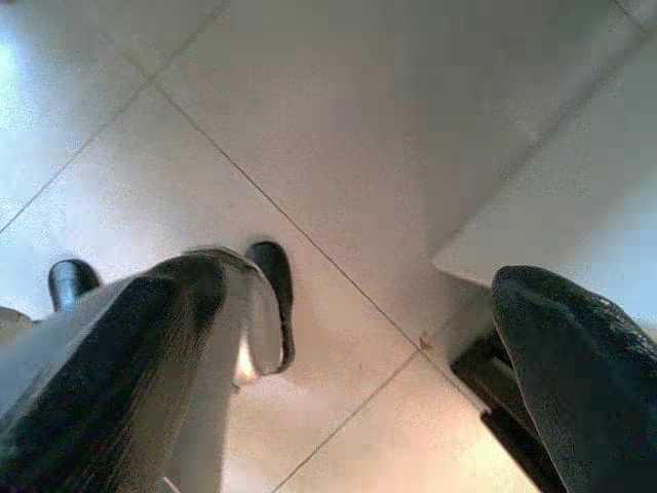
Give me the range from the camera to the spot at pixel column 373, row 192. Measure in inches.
~24.6 in
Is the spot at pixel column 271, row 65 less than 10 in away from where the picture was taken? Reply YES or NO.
NO
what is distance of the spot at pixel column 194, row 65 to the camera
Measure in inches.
~23.9 in
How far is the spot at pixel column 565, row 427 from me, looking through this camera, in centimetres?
~7.4 cm
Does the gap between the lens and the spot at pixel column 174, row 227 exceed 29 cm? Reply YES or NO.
YES
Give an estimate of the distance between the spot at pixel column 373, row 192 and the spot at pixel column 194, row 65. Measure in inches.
~12.7 in
